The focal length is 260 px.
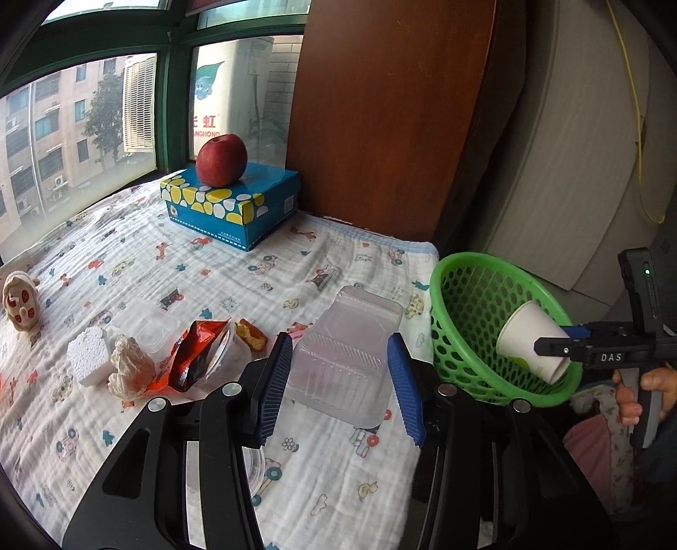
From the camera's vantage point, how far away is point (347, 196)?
0.457m

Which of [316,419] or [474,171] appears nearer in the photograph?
[316,419]

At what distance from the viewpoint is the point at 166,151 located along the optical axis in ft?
1.882

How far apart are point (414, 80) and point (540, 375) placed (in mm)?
427

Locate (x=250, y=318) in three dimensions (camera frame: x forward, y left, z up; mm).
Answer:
(293, 107, -54)

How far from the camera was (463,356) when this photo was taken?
8.73 inches

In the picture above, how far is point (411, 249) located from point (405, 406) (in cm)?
37.8

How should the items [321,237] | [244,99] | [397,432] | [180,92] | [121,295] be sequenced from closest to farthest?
[397,432] → [121,295] → [321,237] → [180,92] → [244,99]

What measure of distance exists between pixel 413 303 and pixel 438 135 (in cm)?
26.3

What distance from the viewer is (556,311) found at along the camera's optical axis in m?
0.315

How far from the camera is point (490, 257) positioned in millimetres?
385

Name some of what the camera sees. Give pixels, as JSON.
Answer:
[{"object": "clear plastic clamshell box", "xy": [347, 360]}]

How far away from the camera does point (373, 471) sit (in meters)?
0.175

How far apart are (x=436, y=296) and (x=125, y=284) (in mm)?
426

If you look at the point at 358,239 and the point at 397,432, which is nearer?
the point at 397,432

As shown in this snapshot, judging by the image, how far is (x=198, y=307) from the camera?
29.1cm

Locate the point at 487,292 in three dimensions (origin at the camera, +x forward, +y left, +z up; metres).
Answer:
(0.409, -0.259, -0.033)

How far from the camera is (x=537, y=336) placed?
0.212 metres
